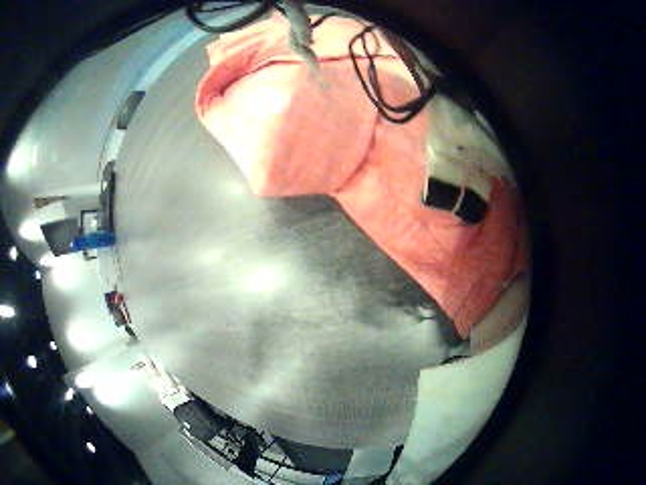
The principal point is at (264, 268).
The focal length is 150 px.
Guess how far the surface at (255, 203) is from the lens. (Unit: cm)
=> 11.1
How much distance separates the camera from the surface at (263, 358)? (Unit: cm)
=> 14.2
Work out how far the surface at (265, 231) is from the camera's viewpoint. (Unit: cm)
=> 11.2
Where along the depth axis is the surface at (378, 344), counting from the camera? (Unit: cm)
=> 8.2
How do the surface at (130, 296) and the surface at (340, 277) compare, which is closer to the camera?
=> surface at (340, 277)
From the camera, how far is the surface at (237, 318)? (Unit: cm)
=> 14.8
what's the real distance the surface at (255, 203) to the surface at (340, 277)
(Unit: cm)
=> 8.2
